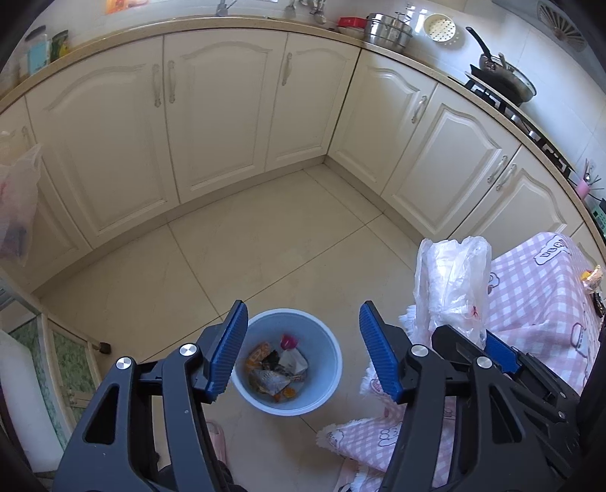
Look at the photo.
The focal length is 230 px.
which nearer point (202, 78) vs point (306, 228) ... Point (202, 78)
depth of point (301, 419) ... 57cm
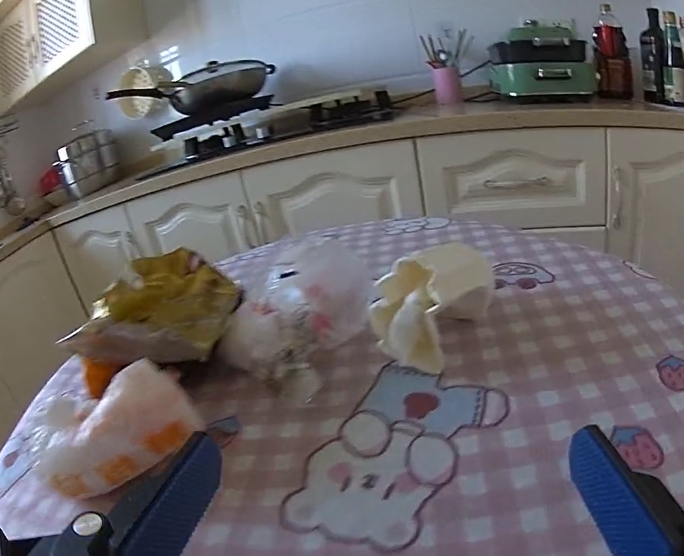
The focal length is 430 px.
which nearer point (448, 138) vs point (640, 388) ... Point (640, 388)
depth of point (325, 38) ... 129cm
